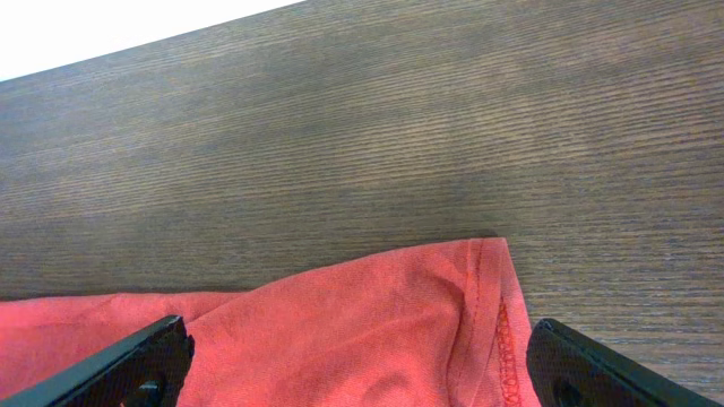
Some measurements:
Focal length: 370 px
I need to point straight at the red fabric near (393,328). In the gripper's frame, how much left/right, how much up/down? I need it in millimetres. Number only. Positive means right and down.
(15, 44)
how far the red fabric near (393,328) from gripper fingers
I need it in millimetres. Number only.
68
